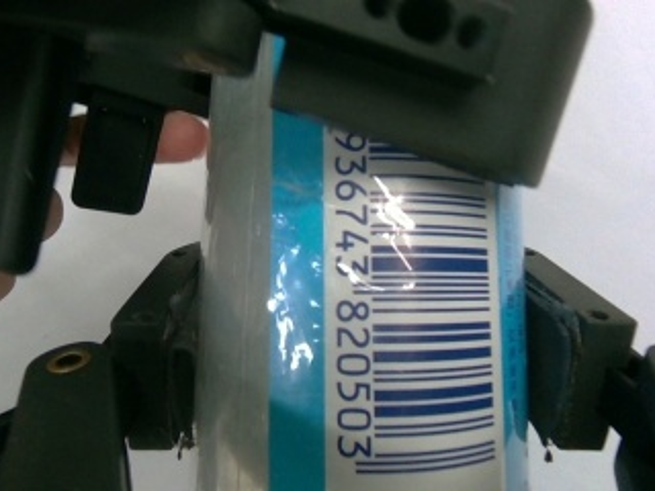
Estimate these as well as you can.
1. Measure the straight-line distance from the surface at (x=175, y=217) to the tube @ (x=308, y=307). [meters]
0.187 m
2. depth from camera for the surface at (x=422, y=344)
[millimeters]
54 mm
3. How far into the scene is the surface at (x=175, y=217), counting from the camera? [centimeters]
22.3 cm
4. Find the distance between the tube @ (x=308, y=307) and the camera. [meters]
0.053 m
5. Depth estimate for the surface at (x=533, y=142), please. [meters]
0.048 m
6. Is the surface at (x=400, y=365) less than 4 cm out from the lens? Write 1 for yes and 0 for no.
0
